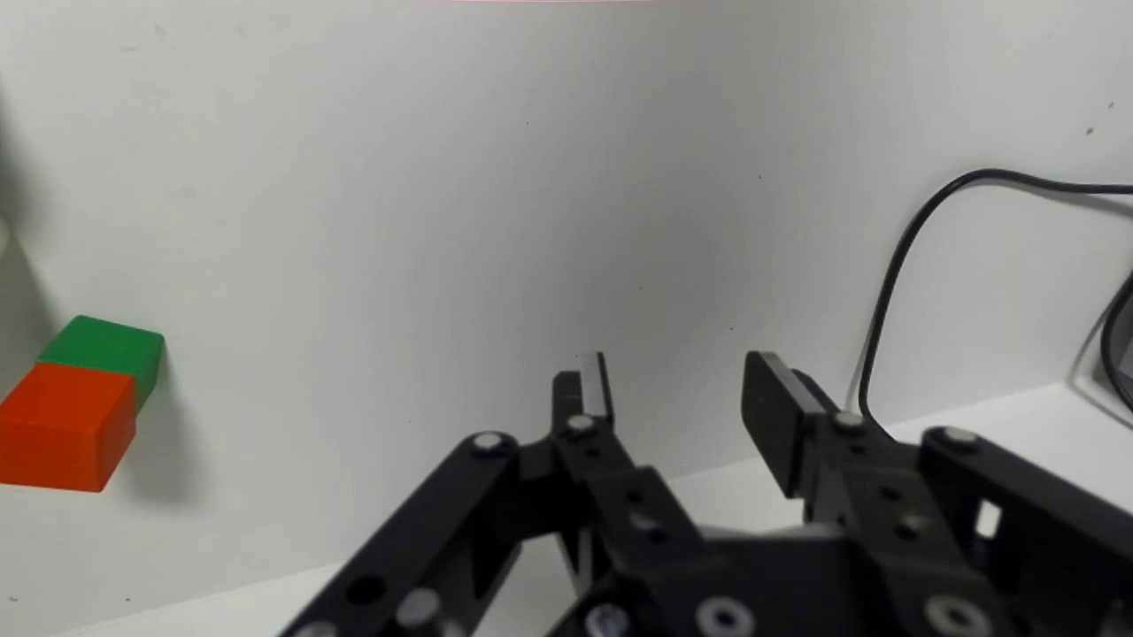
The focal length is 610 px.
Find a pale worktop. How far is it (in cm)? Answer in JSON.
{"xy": [397, 195], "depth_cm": 38.2}
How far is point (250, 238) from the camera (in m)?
0.38
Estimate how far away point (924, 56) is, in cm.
38.2
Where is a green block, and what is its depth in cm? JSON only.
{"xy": [107, 345], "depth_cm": 38.3}
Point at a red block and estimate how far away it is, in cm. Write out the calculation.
Position in the image: (67, 424)
Edge pixels: (61, 487), (72, 367)
Apparent span = √((72 - 61)² + (487 - 367)²) = 121 px
Real span ≈ 6.9 cm
Distance from the camera = focal length × real span / apparent span = 610 × 6.9 / 121 = 34.8 cm
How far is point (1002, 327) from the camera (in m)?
0.52
